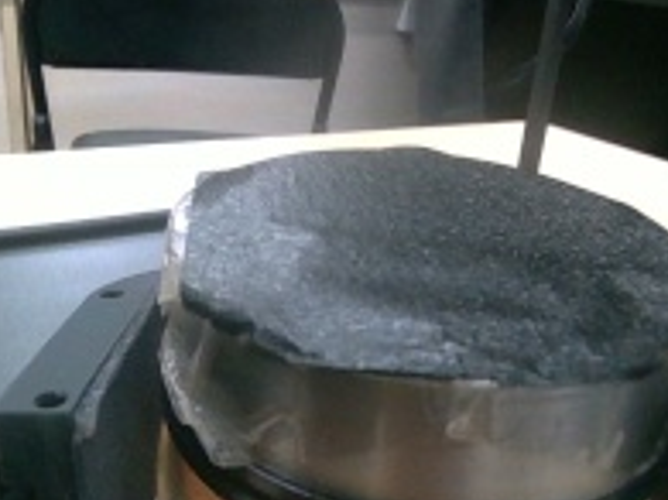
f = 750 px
Pixel 296,333 or pixel 186,97: which one is farther away from the camera? -> I think pixel 186,97.
At what distance from the camera does pixel 484,481 appear in centimetres? -> I'd estimate 7 cm.
From the camera, how far is pixel 70,94 in centimetres? -> I'd estimate 148 cm.
I'd like to know which is nearer the camera: pixel 392,80 or pixel 162,25. -> Pixel 162,25 sits closer.
Estimate the camera's range to pixel 453,402. I need it in centimetres. -> Maybe 6 cm.
